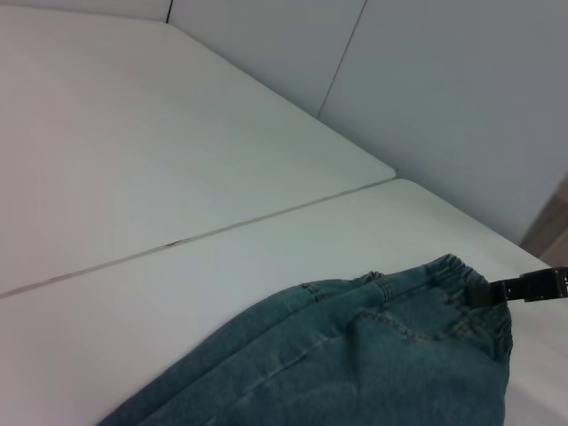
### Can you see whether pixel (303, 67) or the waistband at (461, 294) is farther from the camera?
pixel (303, 67)

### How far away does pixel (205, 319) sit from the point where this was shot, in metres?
0.417 metres

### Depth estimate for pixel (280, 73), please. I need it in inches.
38.6 inches

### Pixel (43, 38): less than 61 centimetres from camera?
no

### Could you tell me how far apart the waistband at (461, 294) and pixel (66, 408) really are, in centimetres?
40.6 centimetres

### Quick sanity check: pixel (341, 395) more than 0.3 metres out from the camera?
yes

